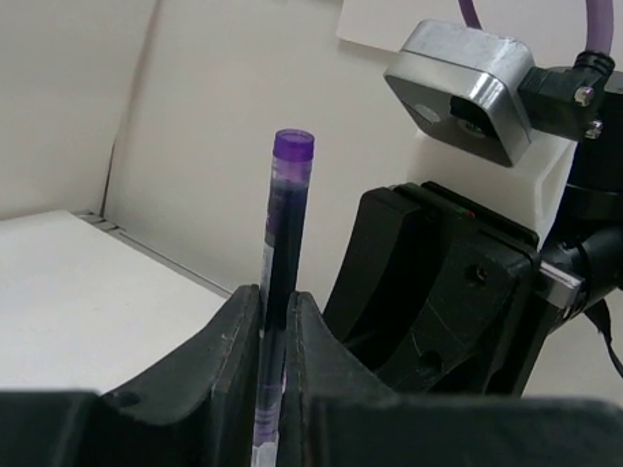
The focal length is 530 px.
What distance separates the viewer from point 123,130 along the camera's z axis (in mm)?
925

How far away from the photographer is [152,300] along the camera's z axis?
71.9 cm

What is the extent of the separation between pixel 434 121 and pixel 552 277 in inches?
2.48

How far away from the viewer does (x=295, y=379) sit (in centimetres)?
8.5

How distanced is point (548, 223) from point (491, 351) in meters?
0.046

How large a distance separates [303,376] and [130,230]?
945mm

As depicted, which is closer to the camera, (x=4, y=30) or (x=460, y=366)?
(x=460, y=366)

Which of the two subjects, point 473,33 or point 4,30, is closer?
point 473,33

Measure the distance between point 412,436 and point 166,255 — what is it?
957 mm

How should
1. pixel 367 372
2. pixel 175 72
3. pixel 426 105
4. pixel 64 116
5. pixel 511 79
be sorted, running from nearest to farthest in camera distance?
pixel 367 372 → pixel 511 79 → pixel 426 105 → pixel 64 116 → pixel 175 72

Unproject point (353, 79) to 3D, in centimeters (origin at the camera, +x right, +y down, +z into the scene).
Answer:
(6.0, -22.2, 77.4)

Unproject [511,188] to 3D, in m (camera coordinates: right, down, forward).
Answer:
(0.066, -0.015, 0.177)

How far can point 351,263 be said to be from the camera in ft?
0.648

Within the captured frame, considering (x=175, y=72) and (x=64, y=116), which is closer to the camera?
(x=64, y=116)

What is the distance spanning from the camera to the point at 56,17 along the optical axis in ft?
2.305

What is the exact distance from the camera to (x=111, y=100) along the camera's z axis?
0.872m

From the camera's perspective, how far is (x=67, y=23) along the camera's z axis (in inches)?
28.46

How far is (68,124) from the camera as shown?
0.813 m

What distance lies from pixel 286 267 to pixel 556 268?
92 millimetres

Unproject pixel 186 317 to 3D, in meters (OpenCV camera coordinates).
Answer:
(-0.169, 0.114, 0.709)

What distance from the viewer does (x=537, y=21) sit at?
2.027 feet

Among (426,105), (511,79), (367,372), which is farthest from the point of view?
(426,105)

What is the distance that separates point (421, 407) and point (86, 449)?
0.080 ft
